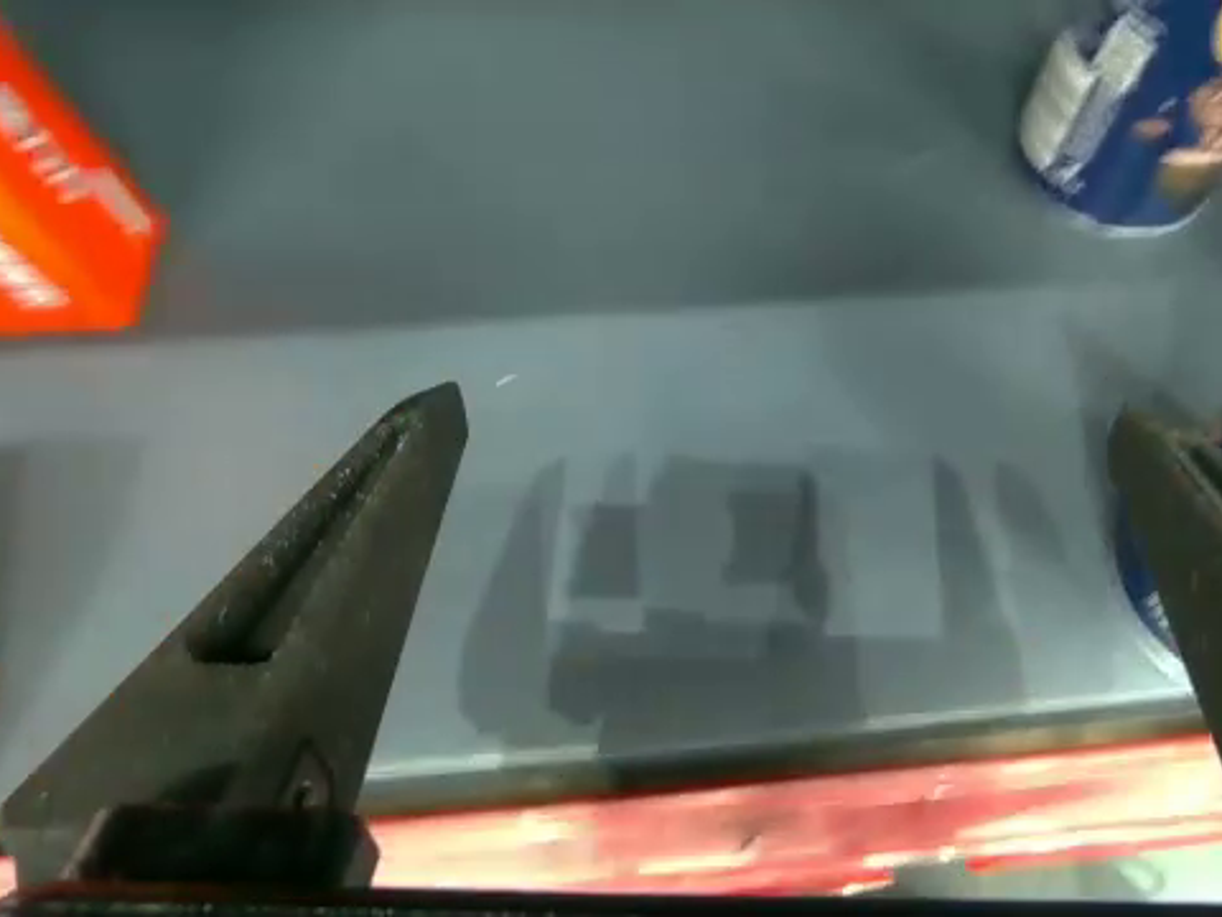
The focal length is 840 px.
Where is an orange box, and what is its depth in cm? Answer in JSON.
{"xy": [34, 227], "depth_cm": 20.4}
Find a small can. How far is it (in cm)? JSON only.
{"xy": [1164, 80], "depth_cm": 21.7}
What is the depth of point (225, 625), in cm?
8.2
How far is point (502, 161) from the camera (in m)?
0.272
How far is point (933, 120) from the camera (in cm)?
28.6
